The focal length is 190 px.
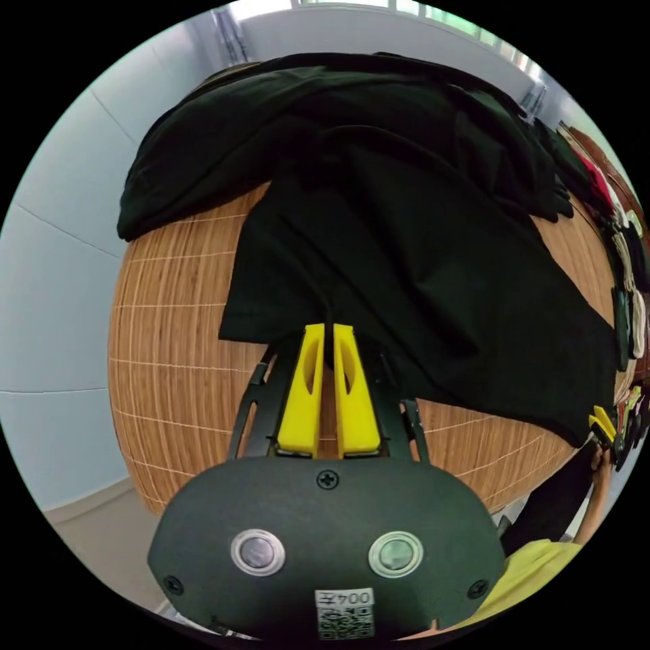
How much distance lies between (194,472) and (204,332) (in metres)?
0.205

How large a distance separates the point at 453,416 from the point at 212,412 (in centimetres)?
30.7

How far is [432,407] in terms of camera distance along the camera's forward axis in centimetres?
20.6

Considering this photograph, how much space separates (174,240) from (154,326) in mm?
135

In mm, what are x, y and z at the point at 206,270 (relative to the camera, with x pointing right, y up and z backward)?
(-168, 84, -230)

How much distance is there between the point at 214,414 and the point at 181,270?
20.5cm

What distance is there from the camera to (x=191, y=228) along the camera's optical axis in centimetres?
23.1

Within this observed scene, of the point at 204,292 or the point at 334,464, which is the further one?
the point at 204,292

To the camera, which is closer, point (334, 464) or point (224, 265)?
point (334, 464)

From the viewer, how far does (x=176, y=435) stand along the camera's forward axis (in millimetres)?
193

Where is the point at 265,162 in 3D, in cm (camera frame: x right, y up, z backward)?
(-8.6, 23.7, -20.0)

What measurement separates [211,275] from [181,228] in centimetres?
11.2

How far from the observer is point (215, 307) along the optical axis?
0.226 metres

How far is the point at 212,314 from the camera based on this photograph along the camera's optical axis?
0.736ft

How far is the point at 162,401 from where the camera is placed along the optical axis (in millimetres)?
196

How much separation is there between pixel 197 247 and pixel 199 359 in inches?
6.43

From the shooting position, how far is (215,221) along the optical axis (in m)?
0.240

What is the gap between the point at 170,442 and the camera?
18.9 cm

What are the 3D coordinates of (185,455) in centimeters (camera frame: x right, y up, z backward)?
(-19.9, -17.7, -19.2)

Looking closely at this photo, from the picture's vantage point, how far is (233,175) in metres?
0.200
